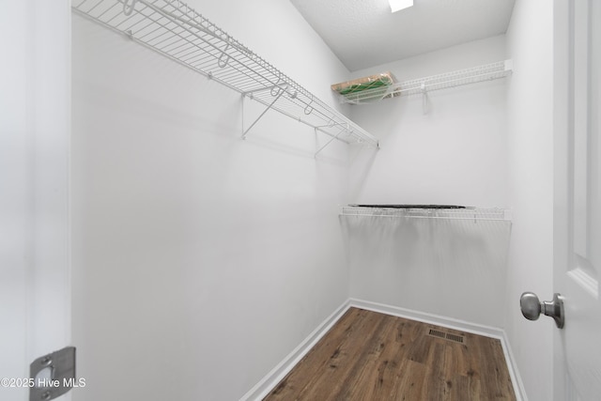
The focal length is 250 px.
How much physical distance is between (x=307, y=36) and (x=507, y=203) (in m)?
2.09

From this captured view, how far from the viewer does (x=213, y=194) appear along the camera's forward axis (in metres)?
1.23

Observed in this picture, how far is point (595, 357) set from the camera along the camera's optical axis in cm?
41

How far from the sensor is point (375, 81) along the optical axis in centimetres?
223

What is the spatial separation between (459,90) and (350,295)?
88.7 inches

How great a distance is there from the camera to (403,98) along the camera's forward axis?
251 centimetres

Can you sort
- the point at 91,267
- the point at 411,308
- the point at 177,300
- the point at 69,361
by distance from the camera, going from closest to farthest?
the point at 69,361 < the point at 91,267 < the point at 177,300 < the point at 411,308

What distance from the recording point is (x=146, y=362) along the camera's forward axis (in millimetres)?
970

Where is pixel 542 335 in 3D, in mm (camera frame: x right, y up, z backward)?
(1067, -596, -1119)

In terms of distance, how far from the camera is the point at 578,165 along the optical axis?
0.49 meters

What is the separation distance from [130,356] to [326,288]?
64.5 inches

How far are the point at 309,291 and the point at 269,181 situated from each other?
991 millimetres

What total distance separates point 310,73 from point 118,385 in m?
2.18

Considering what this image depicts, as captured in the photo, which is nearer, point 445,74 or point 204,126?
point 204,126

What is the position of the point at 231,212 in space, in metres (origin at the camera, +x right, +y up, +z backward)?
(-0.36, -0.06, -1.33)

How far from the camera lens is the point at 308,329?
79.4 inches

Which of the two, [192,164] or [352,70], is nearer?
[192,164]

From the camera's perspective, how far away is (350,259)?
109 inches

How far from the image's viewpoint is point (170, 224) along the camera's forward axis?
1.04 metres

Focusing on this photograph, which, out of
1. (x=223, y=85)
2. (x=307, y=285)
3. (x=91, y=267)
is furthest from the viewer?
(x=307, y=285)

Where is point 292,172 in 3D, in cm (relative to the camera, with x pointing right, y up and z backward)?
(-6, 20, -183)

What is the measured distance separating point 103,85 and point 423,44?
250 cm

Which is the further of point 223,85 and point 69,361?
point 223,85
